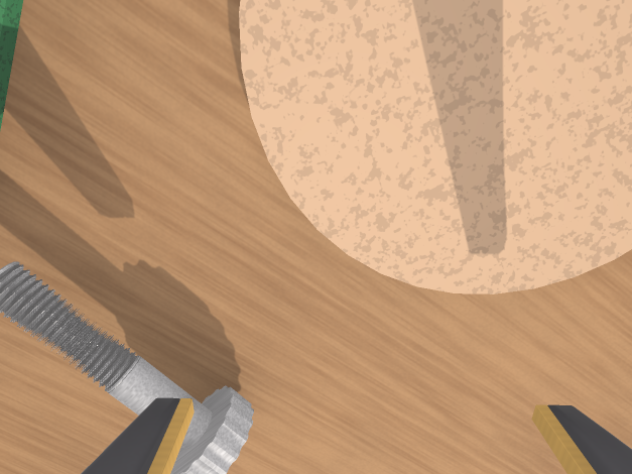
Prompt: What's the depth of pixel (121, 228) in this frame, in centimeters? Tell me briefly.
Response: Pixel (121, 228) appears at a camera distance of 8.7 cm.

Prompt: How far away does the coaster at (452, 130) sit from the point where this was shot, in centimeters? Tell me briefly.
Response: From the lens, the coaster at (452, 130) is about 7.6 cm away.

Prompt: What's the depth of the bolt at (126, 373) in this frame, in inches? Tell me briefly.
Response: In this image, the depth of the bolt at (126, 373) is roughly 3.3 in.

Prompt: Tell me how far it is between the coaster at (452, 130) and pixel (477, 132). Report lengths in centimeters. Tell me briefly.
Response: The real-world distance between the coaster at (452, 130) and pixel (477, 132) is approximately 0.5 cm.

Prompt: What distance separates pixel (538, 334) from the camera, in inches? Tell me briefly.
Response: The distance between the lens and pixel (538, 334) is 3.8 in.

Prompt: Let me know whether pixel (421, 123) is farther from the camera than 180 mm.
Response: no

